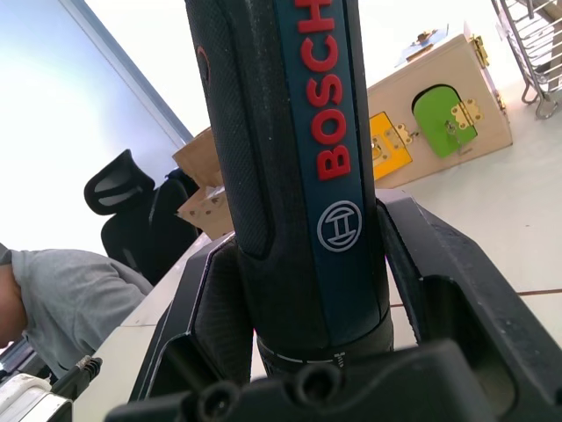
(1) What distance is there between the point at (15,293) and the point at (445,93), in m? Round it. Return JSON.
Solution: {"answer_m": 1.01}
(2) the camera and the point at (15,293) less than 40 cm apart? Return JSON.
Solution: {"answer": false}
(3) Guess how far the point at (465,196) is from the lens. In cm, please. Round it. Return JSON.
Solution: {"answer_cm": 31}
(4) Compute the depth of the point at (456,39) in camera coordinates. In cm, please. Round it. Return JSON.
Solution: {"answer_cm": 29}
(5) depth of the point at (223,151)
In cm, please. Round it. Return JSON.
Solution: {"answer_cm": 7}
